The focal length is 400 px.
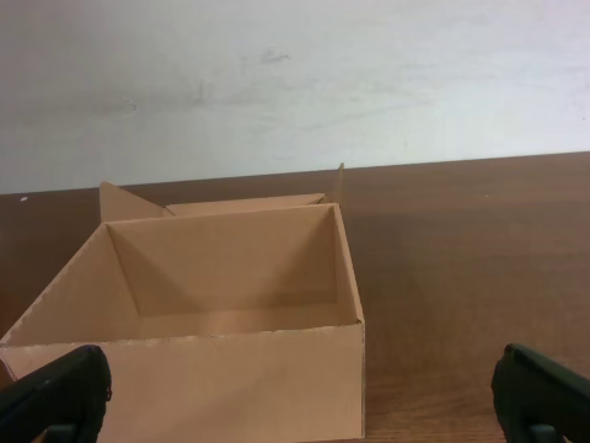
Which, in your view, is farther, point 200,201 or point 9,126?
point 9,126

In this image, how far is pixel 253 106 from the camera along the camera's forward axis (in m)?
0.589

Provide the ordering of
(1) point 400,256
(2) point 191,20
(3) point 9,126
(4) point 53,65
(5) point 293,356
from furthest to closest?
(3) point 9,126 → (4) point 53,65 → (2) point 191,20 → (1) point 400,256 → (5) point 293,356

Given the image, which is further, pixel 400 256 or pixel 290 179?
pixel 290 179

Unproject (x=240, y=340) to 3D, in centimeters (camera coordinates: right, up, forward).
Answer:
(-2.8, -6.1, 20.6)

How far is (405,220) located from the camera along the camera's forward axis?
0.477m

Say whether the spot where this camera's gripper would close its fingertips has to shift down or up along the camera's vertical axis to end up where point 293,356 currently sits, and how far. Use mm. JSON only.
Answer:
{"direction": "down", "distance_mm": 37}

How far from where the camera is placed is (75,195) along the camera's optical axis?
2.106 ft

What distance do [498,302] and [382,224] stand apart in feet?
0.539

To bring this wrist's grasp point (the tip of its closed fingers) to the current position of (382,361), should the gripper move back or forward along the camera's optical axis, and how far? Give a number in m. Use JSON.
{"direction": "forward", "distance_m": 0.206}

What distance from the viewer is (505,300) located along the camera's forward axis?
1.123 ft

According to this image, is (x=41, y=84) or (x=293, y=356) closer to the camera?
(x=293, y=356)

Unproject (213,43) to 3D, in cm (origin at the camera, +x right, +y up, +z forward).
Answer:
(-11.1, 24.2, 54.7)

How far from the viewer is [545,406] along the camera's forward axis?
7.4 centimetres

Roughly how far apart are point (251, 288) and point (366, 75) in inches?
14.23

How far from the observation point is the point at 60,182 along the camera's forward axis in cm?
66.2

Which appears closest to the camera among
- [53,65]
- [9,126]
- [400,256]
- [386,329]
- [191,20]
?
[386,329]

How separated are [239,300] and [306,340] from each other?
0.170 m

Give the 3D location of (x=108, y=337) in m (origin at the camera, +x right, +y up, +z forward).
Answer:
(-0.145, -0.091, 0.314)

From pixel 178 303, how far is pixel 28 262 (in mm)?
236

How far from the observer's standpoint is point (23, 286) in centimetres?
43.7

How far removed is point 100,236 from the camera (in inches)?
12.43

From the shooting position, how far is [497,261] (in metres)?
0.391

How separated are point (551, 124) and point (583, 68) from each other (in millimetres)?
84

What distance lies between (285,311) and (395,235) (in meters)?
0.164

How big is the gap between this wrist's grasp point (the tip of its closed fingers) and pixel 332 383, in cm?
14.1

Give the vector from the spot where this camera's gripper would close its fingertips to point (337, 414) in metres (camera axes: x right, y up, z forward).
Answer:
(0.023, -0.081, 0.142)
